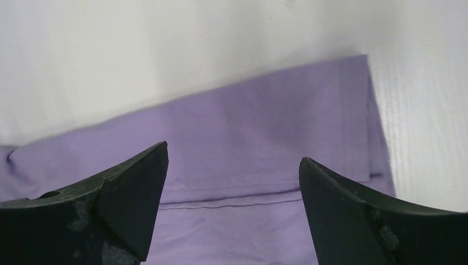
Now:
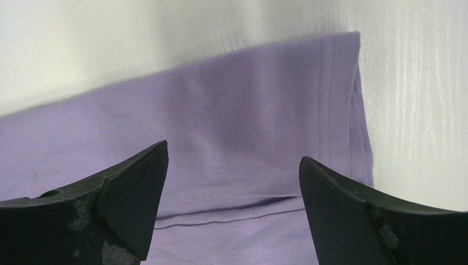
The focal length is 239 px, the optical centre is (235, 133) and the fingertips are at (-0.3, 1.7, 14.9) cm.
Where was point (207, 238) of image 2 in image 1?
[251, 219]
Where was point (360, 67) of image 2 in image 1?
[373, 79]
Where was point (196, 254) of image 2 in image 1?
[241, 233]
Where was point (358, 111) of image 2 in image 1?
[374, 114]
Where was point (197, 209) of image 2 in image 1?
[245, 192]
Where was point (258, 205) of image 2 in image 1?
[294, 190]
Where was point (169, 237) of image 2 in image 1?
[220, 216]
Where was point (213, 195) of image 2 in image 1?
[259, 180]
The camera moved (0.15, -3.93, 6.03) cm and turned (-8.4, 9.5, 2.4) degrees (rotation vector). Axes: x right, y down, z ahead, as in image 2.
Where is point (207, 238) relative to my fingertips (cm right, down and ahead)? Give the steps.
Match in image 1: (251, 219)
Lens distortion: small
With the camera's turn undone = (251, 219) rotated by (8.4, -9.5, -2.4) degrees = (214, 181)
Shift in y = 181 - 238 = -57 px
Pixels from centre = 181 - 133 = 48 px
Depth = (focal length * move down - pixels from centre * move ahead) / shift = (239 * (-3.93) - 48 * 6.03) / (-57) = (-939.27 - 289.44) / (-57) = -1228.71 / (-57) = 21.6 cm
Right of the camera = (x - centre x) * depth / focal length = (207 - 235) * 21.6 / 239 = -2.5 cm
Down from the camera = (y - centre y) * depth / focal length = (238 - 133) * 21.6 / 239 = 9.5 cm
Offset = (right, down, depth) - fingertips = (-2.5, 9.5, 21.6) - (-0.3, 1.7, 14.9) = (-2.2, 7.8, 6.7) cm
Would closing now pinch that exact spot? no
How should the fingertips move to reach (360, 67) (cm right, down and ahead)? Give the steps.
Match in image 1: (373, 79)
Lens distortion: small
With the camera's turn undone = (373, 79) rotated by (8.4, -9.5, -2.4) degrees = (326, 42)
Shift in x = 326 - 360 = -34 px
Pixels from centre = 326 - 235 = 91 px
Depth = (focal length * move right - pixels from centre * move ahead) / shift = (239 * 0.15 - 91 * 6.03) / (-34) = (35.85 - 548.73) / (-34) = -512.88 / (-34) = 15.1 cm
Right of the camera = (x - centre x) * depth / focal length = (360 - 235) * 15.1 / 239 = 7.9 cm
Down from the camera = (y - centre y) * depth / focal length = (67 - 133) * 15.1 / 239 = -4.2 cm
Offset = (right, down, depth) - fingertips = (7.9, -4.2, 15.1) - (-0.3, 1.7, 14.9) = (8.2, -5.9, 0.2) cm
Would closing now pinch that exact spot? no
